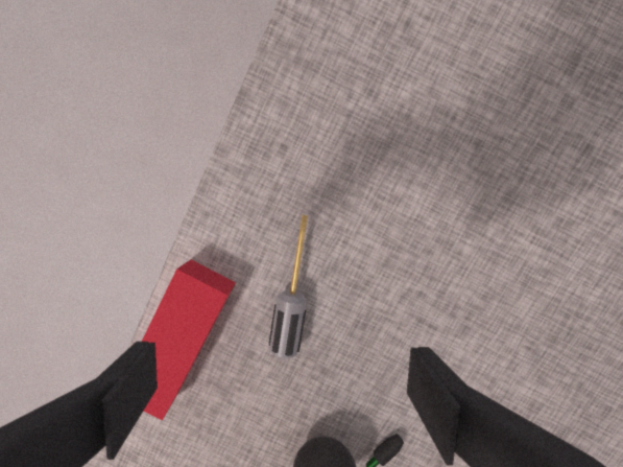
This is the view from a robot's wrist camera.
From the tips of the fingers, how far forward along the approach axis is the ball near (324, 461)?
Approx. 0.067 meters.

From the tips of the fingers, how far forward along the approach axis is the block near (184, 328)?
Approx. 0.079 meters.

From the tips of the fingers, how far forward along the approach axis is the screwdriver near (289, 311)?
Approx. 0.082 meters.

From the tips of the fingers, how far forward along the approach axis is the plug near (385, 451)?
Approx. 0.087 meters.

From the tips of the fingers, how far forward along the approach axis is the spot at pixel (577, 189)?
Approx. 0.094 meters.

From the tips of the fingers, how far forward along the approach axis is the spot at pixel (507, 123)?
Approx. 0.097 meters.

